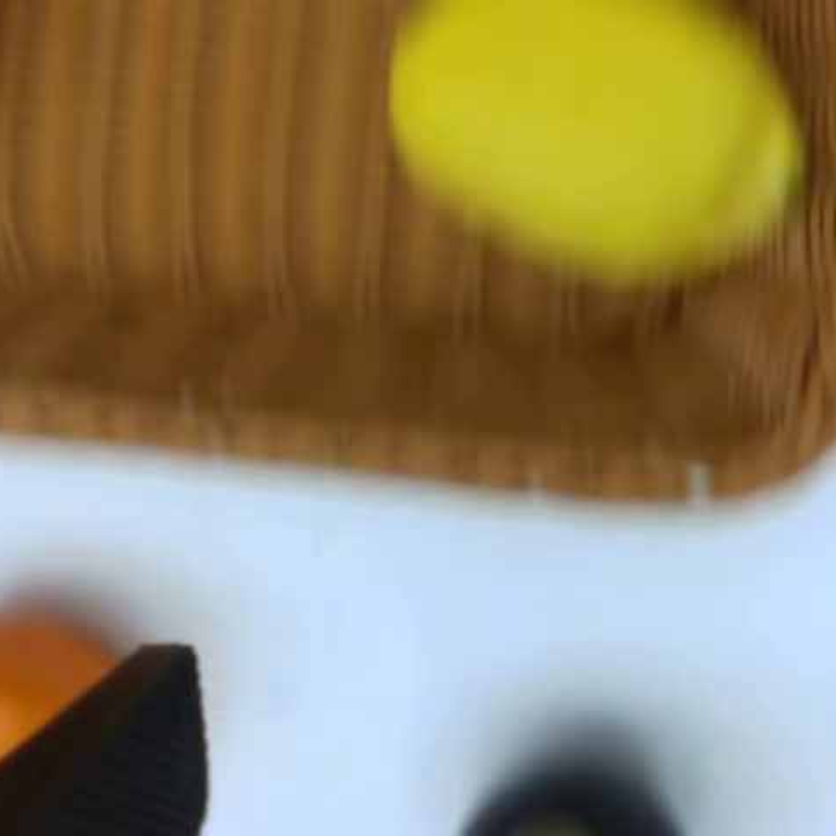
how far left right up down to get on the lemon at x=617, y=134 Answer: right by 3 centimetres / up by 4 centimetres
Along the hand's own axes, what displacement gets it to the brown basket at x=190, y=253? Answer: left by 8 centimetres / up by 0 centimetres / forward by 19 centimetres
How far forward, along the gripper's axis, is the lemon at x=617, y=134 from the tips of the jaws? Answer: 14 centimetres
